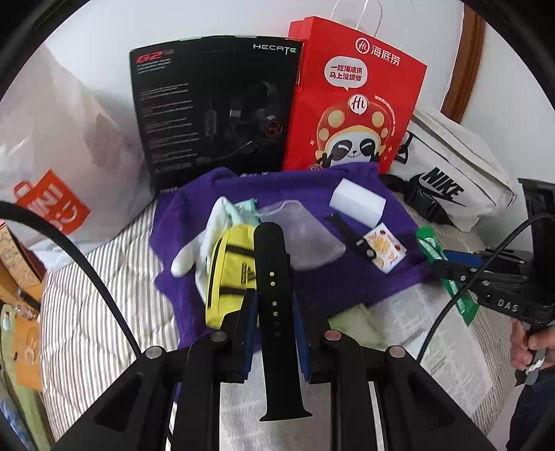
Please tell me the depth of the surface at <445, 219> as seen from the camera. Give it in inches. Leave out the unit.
13.7
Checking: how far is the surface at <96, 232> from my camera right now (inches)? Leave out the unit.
8.4
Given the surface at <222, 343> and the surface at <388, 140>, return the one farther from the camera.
surface at <388, 140>
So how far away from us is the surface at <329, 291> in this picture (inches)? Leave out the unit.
9.1
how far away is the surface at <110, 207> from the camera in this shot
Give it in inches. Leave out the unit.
8.4
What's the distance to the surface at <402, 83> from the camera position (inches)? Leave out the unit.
9.0
